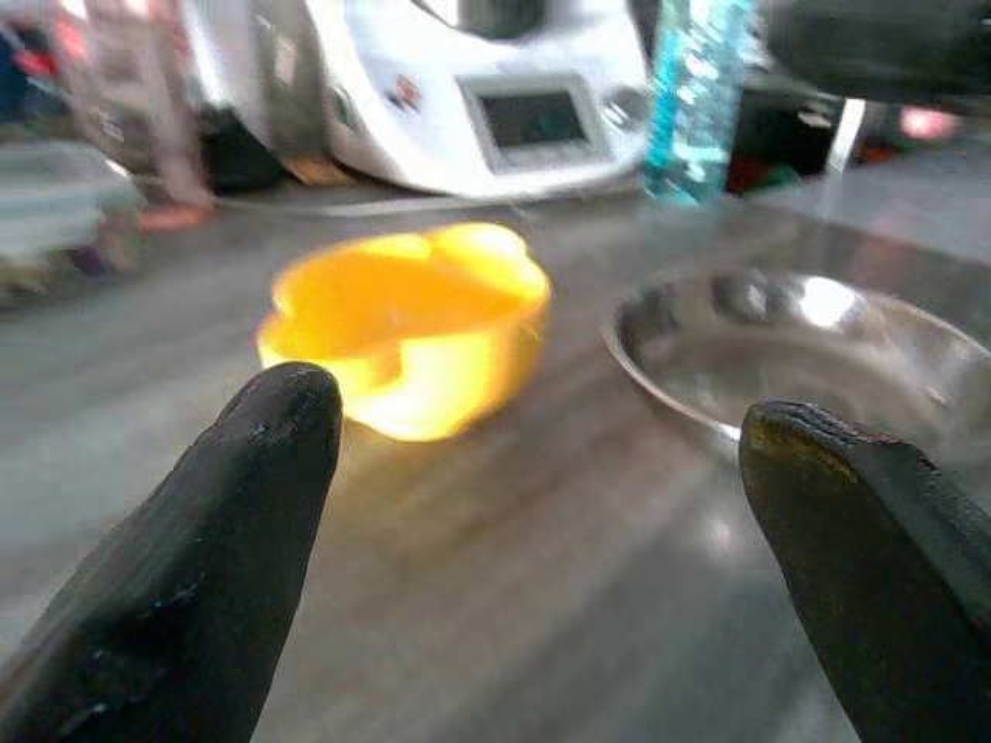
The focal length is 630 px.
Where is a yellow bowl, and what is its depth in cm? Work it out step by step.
Pixel: (425, 359)
Edge pixels: (262, 360), (546, 316)
Apparent size = sqrt((546 - 262)**2 + (360 - 316)**2) = 287 px
Actual size ~ 10.3 cm
Distance = focal length * actual size / apparent size = 630 * 10.3 / 287 = 22.6 cm
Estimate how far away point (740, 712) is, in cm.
14.5
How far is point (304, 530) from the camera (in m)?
0.084
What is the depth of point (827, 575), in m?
0.079
